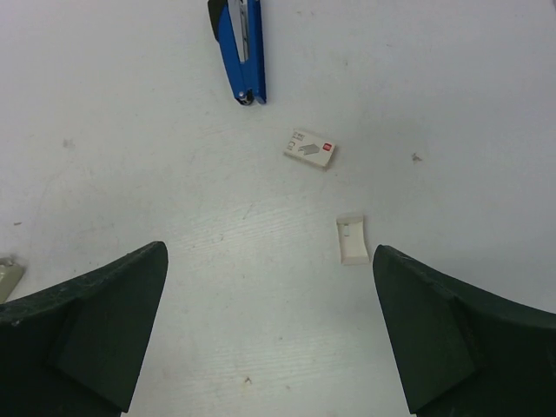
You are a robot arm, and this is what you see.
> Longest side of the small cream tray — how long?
~0.053 metres
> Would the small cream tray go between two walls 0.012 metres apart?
no
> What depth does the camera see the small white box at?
~0.385 metres
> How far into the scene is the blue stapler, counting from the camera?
~0.408 metres
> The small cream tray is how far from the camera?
~0.380 metres
